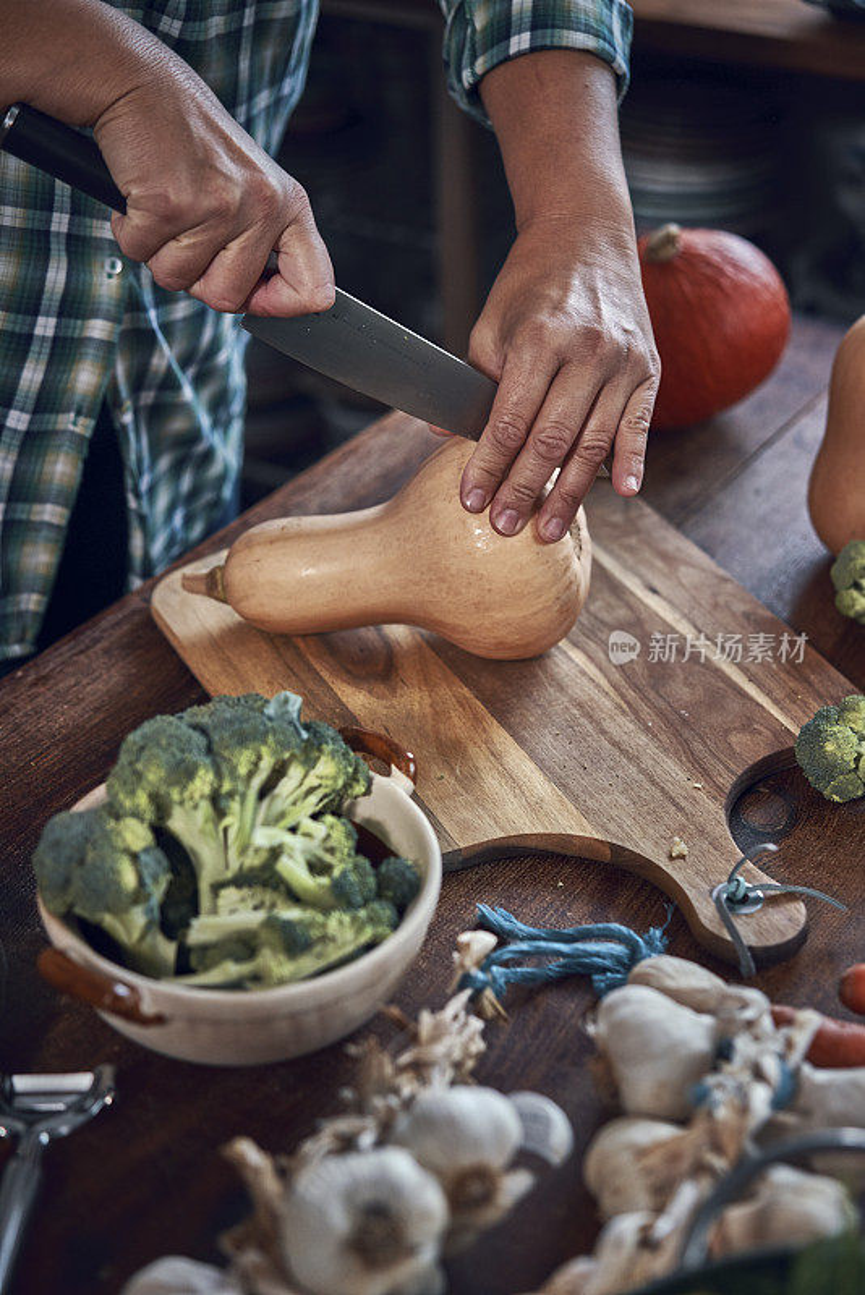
Across, is the orange pumpkin bigger than 9 inches?
no
Can you estimate how wide the ceramic bowl at (279, 1006) actually is?
roughly 6.3 inches
The butternut squash at (410, 570) less wide than 2 inches?
no
Guess the length of the blue twine at (559, 952).
It comes to about 4.1 inches.
Can u tell how long the butternut squash at (410, 570) is
Approximately 9.6 inches.
